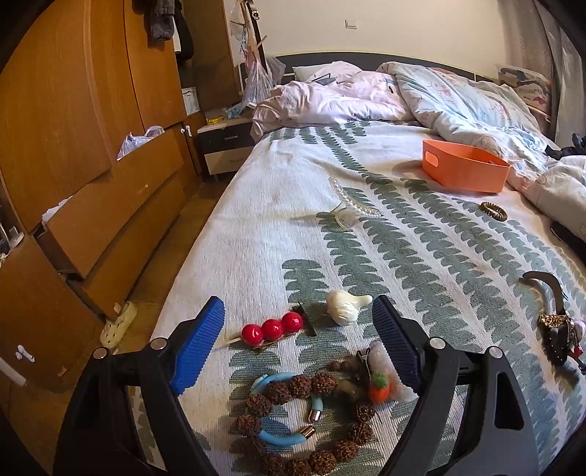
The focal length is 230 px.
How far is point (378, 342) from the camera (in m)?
0.16
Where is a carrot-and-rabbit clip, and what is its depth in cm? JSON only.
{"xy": [379, 390], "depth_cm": 12.1}
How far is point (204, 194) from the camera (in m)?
1.47
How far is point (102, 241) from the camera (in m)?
0.55
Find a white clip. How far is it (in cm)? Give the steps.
Location: (344, 305)
Endpoints: (344, 326), (350, 293)
Size in the image = √((350 − 344)² + (326 − 293)²) = 34 px
Actual size ≈ 2.9 cm
Depth = focal length × actual size ÷ size in the image = 230 × 2.9 ÷ 34 = 19.6 cm
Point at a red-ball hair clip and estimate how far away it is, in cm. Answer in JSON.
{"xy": [272, 329], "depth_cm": 18.0}
